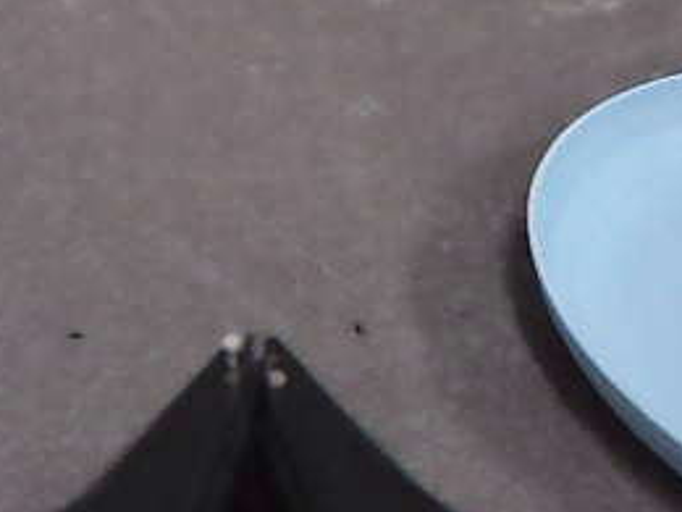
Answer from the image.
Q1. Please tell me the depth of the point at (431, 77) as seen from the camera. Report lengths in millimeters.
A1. Around 416 millimeters.

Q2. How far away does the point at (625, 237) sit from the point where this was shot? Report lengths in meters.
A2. Close to 0.339 meters.

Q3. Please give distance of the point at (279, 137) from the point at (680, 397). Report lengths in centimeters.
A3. 14.9 centimeters or so.

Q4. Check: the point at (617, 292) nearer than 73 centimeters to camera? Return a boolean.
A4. True

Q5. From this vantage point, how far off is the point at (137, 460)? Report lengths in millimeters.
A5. The depth is 102 millimeters.

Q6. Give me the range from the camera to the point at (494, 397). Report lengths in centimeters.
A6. Around 29.7 centimeters.

